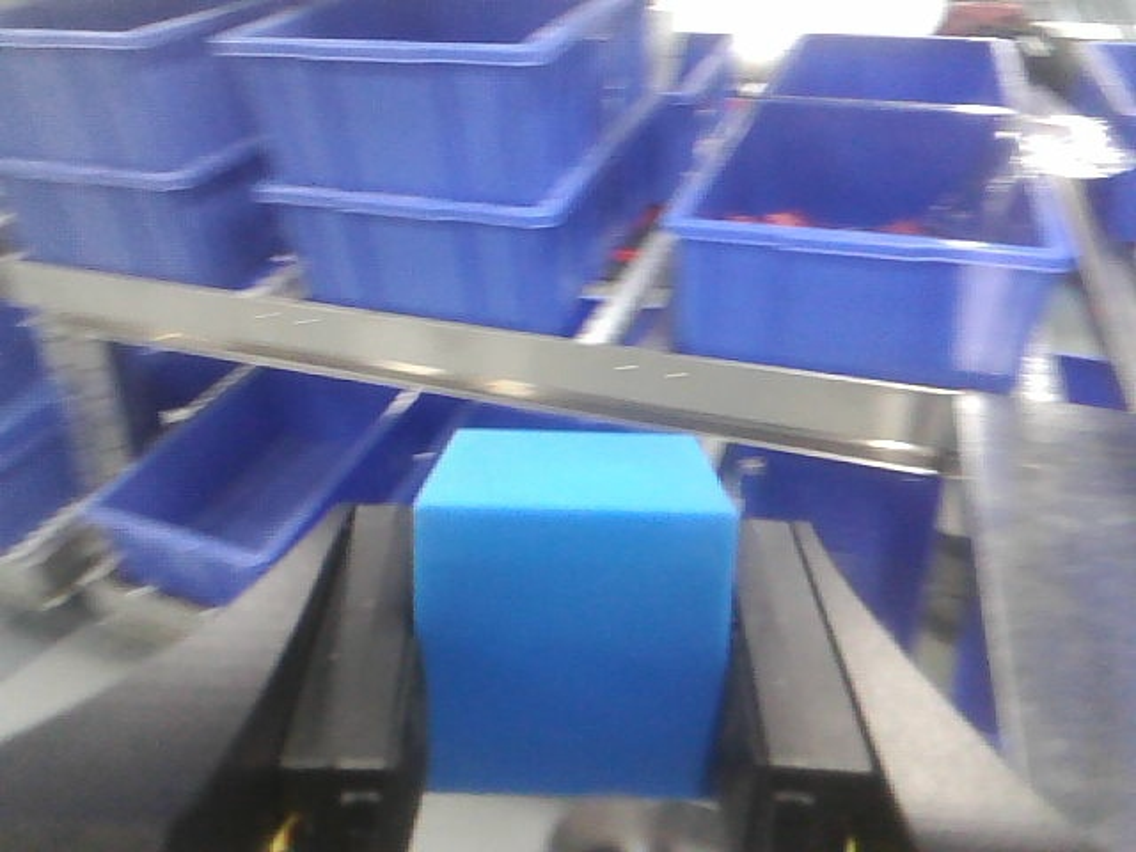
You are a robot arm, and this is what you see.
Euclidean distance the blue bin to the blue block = 30.8 inches
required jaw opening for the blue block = 1.4 inches
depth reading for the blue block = 3.7 inches
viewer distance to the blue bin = 32.1 inches
